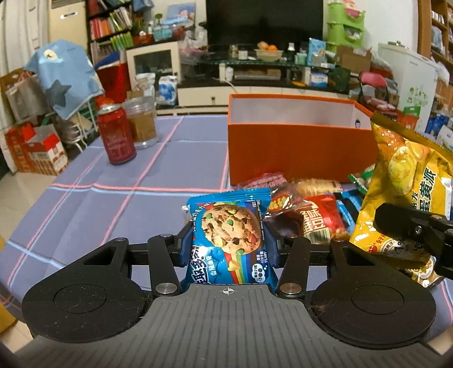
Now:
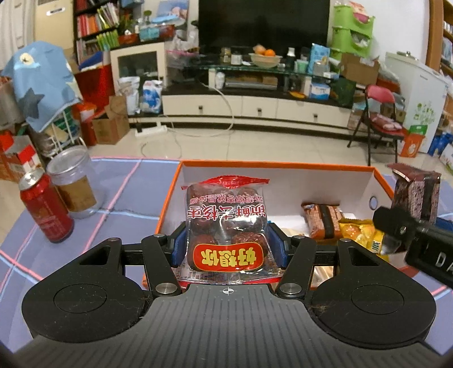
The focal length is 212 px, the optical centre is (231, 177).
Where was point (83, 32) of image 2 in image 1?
[96, 35]
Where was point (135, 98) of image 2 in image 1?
[151, 92]
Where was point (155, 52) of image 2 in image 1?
[169, 51]
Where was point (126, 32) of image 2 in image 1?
[141, 32]
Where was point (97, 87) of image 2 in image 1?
[114, 83]
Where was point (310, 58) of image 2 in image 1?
[308, 51]
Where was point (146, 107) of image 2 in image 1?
[162, 100]
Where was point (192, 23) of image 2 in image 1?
[199, 24]
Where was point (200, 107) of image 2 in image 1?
[213, 98]
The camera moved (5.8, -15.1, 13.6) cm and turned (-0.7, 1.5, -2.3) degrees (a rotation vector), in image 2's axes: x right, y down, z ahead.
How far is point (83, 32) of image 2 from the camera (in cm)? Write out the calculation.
Match in image 1: (96, 35)
Lens distortion: too large to triangulate
Depth by eye ≈ 129.4 cm
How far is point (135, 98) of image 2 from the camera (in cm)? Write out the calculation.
Match in image 1: (151, 92)
Lens distortion: too large to triangulate
Depth by eye ≈ 141.8 cm
